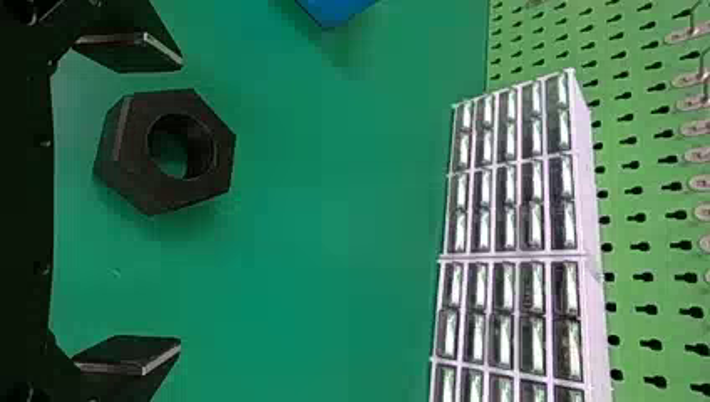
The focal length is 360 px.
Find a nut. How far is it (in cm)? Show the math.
Pixel: (126, 168)
Edges: (159, 90), (169, 211)
Size in the image = sqrt((169 - 159)**2 + (211 - 90)**2) = 121 px
True size ~ 8.6 cm
Distance = focal length * true size / size in the image = 360 * 8.6 / 121 = 25.6 cm
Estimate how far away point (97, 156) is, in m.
0.259
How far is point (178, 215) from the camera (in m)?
0.309
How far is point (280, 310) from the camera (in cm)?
38.0
